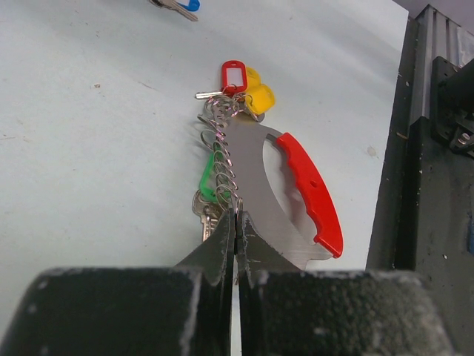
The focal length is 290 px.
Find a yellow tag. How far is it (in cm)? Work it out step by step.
Position in the image: (259, 98)
Opposite edges: (255, 87), (264, 112)
Size in pixels = √((264 − 255)² + (112 − 87)²) = 27 px
Actual size ≈ 2.5 cm
Depth = focal length × actual size ÷ size in pixels = 290 × 2.5 ÷ 27 = 26.9 cm
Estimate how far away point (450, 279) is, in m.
0.241
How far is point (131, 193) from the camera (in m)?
0.189
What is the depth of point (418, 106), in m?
0.384
